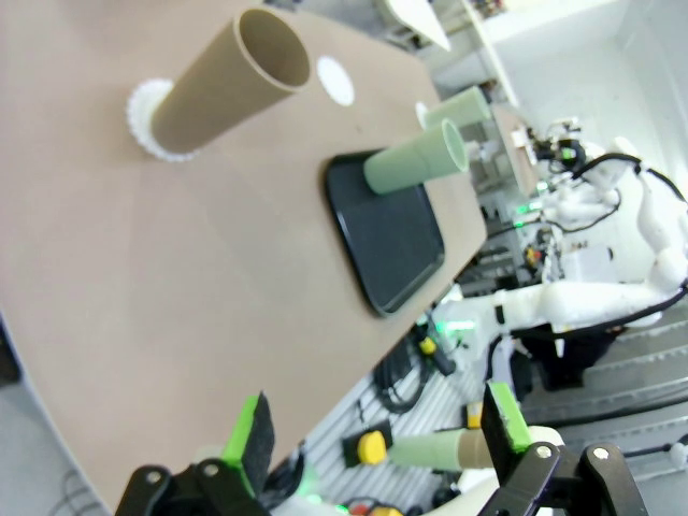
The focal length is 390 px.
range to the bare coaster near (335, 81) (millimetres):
659
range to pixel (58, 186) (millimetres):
276
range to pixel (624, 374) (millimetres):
2842
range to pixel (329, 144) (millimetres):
664
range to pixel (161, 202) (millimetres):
380
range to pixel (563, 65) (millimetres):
3184
